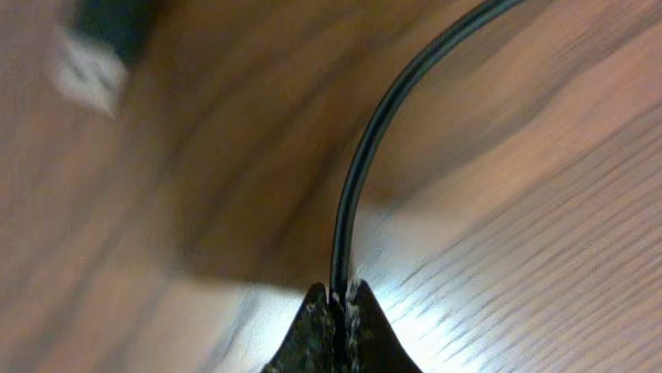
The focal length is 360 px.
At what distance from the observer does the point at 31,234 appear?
0.325 feet

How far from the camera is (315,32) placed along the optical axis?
92 millimetres

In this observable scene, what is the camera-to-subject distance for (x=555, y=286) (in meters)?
0.111

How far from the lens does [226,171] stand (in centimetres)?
9.8

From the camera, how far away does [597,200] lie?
10.5 centimetres

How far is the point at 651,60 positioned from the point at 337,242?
0.327 feet

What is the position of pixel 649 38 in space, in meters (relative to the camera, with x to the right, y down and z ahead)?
(0.086, -0.040, 0.096)

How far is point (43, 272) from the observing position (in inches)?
4.00

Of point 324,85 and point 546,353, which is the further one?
point 546,353

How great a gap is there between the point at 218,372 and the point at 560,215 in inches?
4.53

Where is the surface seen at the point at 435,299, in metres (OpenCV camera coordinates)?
(0.032, 0.035, 0.109)

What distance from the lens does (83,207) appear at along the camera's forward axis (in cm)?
9.8

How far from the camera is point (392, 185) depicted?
0.333ft

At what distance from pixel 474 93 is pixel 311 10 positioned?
4.8 centimetres

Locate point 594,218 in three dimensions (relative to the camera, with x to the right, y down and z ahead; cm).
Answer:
(8.0, 1.0, 10.7)

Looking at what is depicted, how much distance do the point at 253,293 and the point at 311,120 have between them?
0.175 ft

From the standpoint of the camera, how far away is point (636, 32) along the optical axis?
9.5 cm

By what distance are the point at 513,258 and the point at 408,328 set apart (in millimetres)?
39

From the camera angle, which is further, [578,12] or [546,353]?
[546,353]

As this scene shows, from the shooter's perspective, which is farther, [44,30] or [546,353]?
[546,353]

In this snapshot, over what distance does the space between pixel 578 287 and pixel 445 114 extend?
71mm
